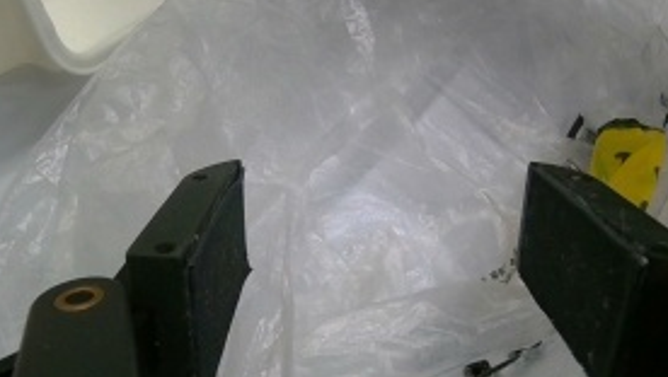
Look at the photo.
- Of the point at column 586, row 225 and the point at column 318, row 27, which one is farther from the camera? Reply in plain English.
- When the point at column 318, row 27 and the point at column 586, row 225 are compared by camera distance, the farther is the point at column 318, row 27.
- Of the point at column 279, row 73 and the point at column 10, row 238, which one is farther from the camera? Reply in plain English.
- When the point at column 10, row 238 and the point at column 279, row 73 are compared by camera distance, the farther is the point at column 279, row 73.
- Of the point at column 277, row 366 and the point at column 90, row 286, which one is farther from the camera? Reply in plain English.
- When the point at column 90, row 286 and the point at column 277, row 366 are compared by camera distance, the farther is the point at column 277, row 366.
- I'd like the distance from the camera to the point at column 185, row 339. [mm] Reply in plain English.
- The point at column 185, row 339 is at a depth of 74 millimeters.
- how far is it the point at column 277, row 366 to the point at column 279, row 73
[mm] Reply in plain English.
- The point at column 277, row 366 and the point at column 279, row 73 are 118 millimeters apart.
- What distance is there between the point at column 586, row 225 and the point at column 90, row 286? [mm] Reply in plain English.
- Measured point to point, the point at column 586, row 225 and the point at column 90, row 286 are 77 millimeters apart.
